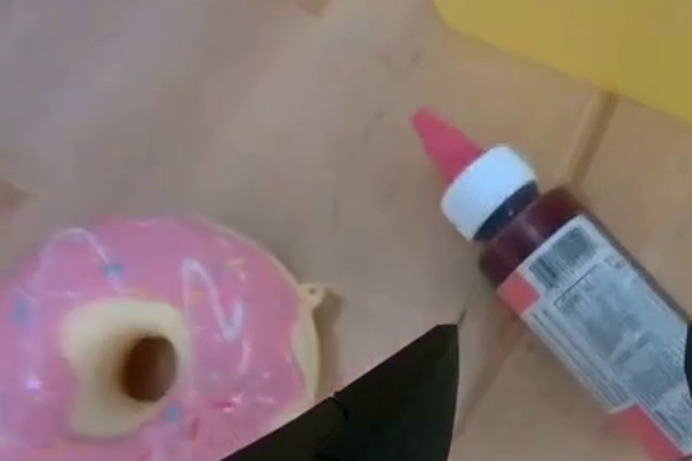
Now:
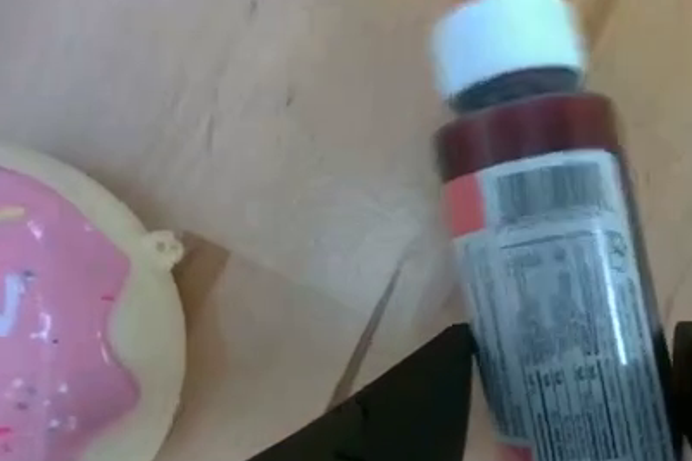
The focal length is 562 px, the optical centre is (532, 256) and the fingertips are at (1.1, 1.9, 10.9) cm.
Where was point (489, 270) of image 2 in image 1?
[554, 318]
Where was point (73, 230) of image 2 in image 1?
[269, 275]
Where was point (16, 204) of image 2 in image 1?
[239, 257]
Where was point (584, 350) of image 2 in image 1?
[632, 330]
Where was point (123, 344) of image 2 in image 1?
[297, 350]
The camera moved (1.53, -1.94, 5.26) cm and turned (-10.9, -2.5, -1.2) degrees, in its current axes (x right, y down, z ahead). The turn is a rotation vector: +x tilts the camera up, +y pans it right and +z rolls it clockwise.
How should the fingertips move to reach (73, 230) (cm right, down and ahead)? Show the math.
Match in image 1: (269, 275)
Lens distortion: small
With the camera's turn undone = (269, 275) rotated by (10.9, 2.5, 1.2) degrees = (296, 163)
Shift in x = 296 − 73 = 223 px
Pixels from centre = 296 − 532 = -236 px
Depth = (focal length × move right − pixels from centre × move ahead) ÷ shift = (562 × 1.53 − (-236) × 5.26) ÷ 223 = (859.86 − (-1241.36)) ÷ 223 = 2101.22 ÷ 223 = 9.4 cm
Right of the camera = (x − centre x) × depth ÷ focal length = (73 − 532) × 9.4 ÷ 562 = -7.7 cm
Down from the camera = (y − centre y) × depth ÷ focal length = (230 − 256) × 9.4 ÷ 562 = -0.4 cm
From the fingertips = (right, down, depth) − fingertips = (-7.7, -0.4, 9.4) − (1.1, 1.9, 10.9) = (-8.8, -2.3, -1.5) cm
Is that point where the fingertips would close? no
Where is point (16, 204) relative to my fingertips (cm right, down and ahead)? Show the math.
Match in image 1: (239, 257)
Lens distortion: small
With the camera's turn undone = (239, 257) rotated by (10.9, 2.5, 1.2) degrees = (266, 144)
Shift in x = 266 − 16 = 250 px
Pixels from centre = 266 − 532 = -266 px
Depth = (focal length × move right − pixels from centre × move ahead) ÷ shift = (562 × 1.53 − (-266) × 5.26) ÷ 250 = (859.86 − (-1399.16)) ÷ 250 = 2259.02 ÷ 250 = 9.0 cm
Right of the camera = (x − centre x) × depth ÷ focal length = (16 − 532) × 9.0 ÷ 562 = -8.3 cm
Down from the camera = (y − centre y) × depth ÷ focal length = (204 − 256) × 9.0 ÷ 562 = -0.8 cm
From the fingertips = (right, down, depth) − fingertips = (-8.3, -0.8, 9.0) − (1.1, 1.9, 10.9) = (-9.4, -2.7, -1.9) cm
Is that point where the fingertips would close? no
